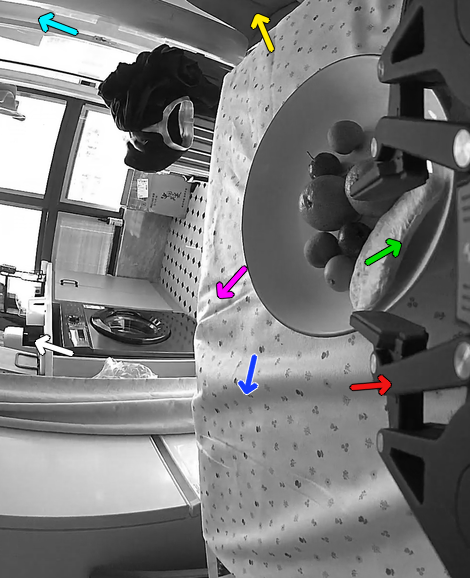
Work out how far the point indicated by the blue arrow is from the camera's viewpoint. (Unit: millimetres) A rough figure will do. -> Roughly 351 mm from the viewpoint.
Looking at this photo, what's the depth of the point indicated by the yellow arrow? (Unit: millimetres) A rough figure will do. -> That's 967 mm.
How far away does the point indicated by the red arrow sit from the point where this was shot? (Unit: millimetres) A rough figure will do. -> 89 mm or so.
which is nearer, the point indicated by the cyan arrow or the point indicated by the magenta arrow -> The nearer one is the point indicated by the magenta arrow.
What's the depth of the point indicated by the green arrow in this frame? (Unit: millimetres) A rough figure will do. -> Maybe 182 mm.
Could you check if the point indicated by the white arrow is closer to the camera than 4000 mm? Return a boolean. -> true
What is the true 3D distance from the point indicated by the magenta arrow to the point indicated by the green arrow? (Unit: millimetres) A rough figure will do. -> Best guess: 273 mm.
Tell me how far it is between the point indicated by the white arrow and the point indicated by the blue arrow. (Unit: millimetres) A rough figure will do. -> Around 1828 mm.
